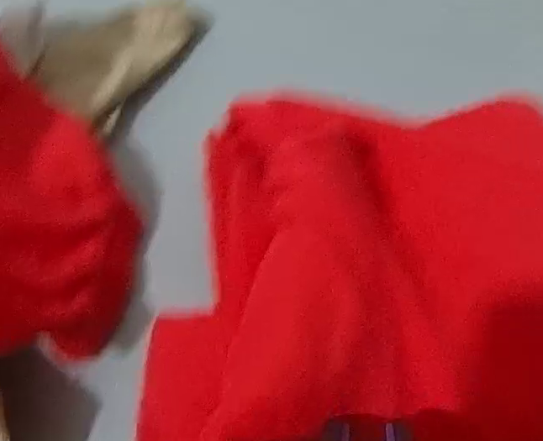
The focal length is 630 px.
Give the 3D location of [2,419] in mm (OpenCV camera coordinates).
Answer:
(-87, 59, 178)

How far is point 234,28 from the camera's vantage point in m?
0.418

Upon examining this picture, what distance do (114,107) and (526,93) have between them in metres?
0.244

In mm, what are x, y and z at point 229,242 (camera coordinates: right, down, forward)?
(-16, 8, 239)

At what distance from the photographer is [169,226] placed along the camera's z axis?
28.1 cm

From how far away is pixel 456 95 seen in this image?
360mm

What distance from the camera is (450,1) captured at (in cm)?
44.7

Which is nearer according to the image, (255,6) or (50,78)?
(50,78)

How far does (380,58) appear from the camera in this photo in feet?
1.271

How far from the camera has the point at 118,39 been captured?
38.2 centimetres

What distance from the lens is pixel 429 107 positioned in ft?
1.152

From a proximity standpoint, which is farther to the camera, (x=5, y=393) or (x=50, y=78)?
(x=50, y=78)

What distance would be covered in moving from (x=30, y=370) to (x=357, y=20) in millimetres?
318

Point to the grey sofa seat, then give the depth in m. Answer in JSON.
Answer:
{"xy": [445, 18], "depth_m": 0.427}

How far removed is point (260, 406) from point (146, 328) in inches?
3.56

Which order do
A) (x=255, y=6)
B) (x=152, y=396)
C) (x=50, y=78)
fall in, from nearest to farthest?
(x=152, y=396) < (x=50, y=78) < (x=255, y=6)

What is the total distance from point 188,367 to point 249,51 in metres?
0.248

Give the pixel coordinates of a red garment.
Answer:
(445, 236)

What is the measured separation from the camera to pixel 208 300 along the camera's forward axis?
246 mm
